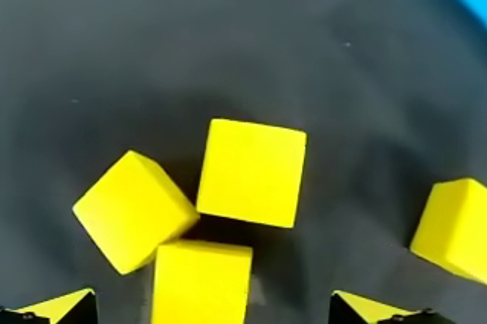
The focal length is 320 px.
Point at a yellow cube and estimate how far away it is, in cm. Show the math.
Location: (252, 162)
Edges: (244, 221), (260, 124)
Apparent size = √((260 - 244)² + (221 - 124)²) = 98 px
Real size ≈ 3.0 cm
Distance from the camera = focal length · real size / apparent size = 320 · 3.0 / 98 = 9.8 cm
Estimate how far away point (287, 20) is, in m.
0.132
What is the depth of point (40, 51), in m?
0.147
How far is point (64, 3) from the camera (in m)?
0.149
